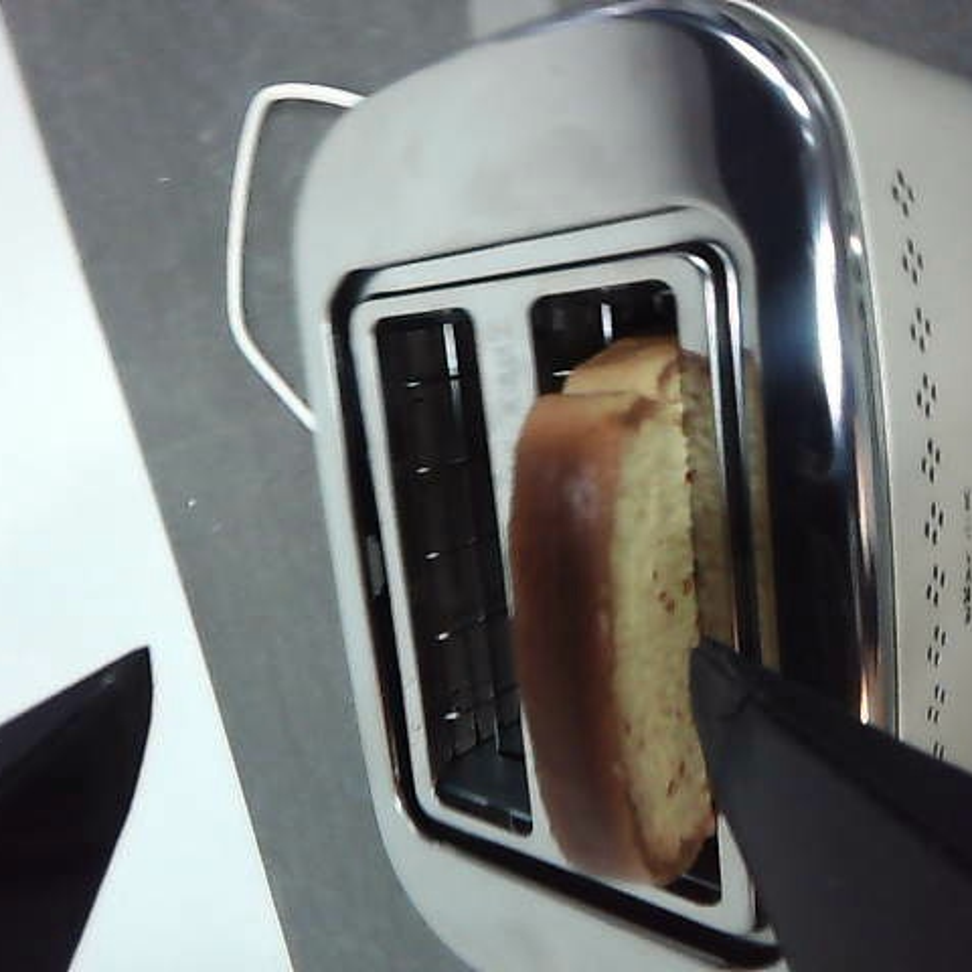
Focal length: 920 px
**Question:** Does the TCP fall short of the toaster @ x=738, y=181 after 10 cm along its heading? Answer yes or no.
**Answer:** No

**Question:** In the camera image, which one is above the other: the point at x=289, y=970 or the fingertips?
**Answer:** The fingertips

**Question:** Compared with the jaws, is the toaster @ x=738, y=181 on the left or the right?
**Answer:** Right

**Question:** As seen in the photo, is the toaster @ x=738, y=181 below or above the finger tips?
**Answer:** Above

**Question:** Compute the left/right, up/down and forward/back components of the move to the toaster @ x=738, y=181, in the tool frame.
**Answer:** 5.8 cm to the right; 6.5 cm up; 6.4 cm forward

